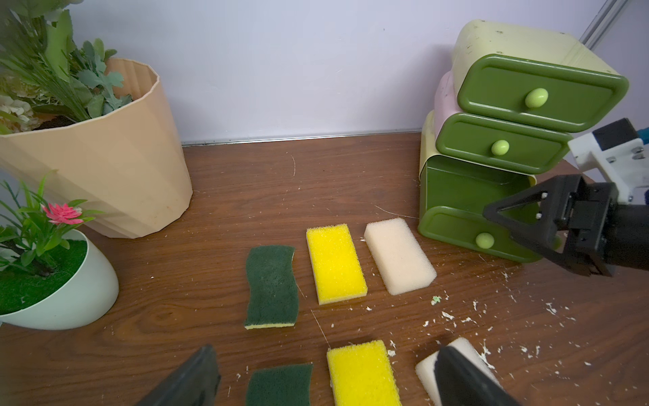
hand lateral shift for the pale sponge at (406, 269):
12.2 centimeters right
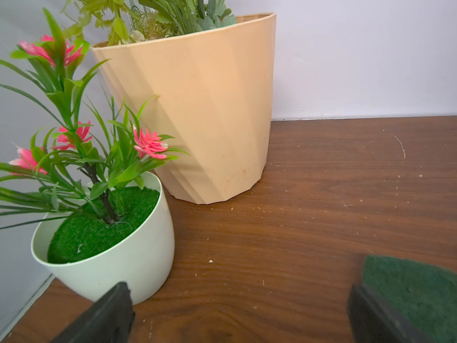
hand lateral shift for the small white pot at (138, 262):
7.5 centimeters left
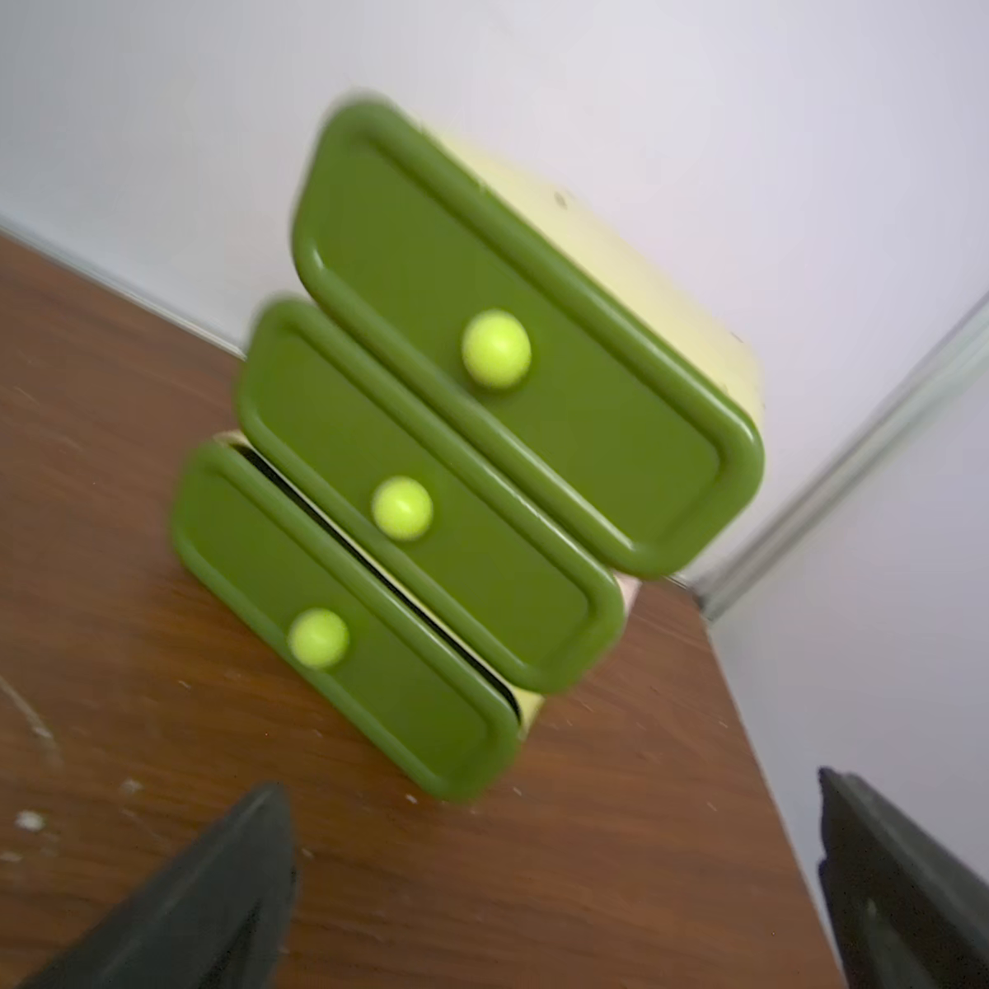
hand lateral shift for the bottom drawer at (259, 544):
13.1 centimeters left
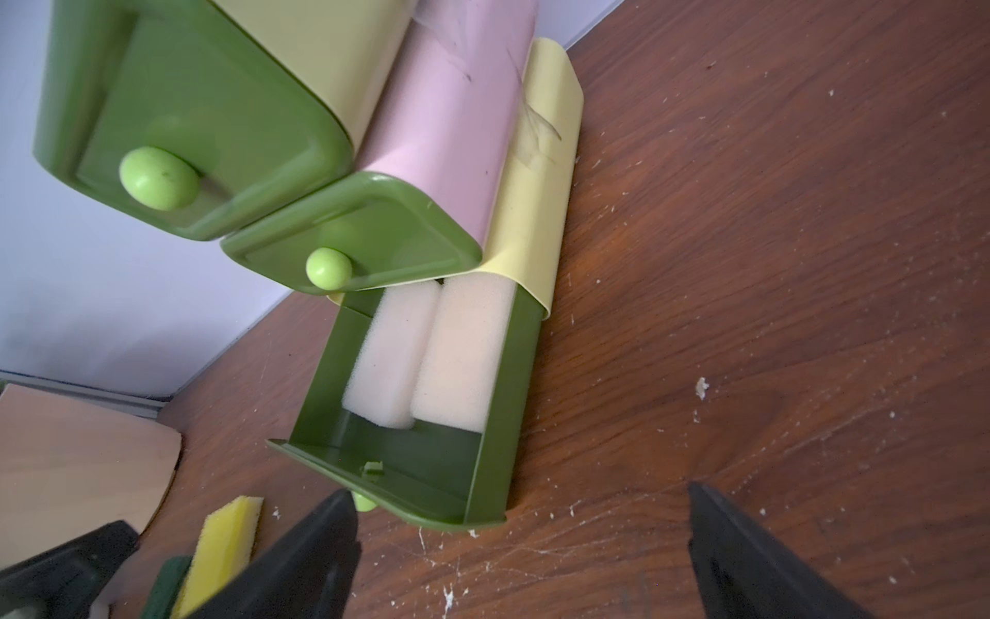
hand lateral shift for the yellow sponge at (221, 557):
27.1 centimeters left
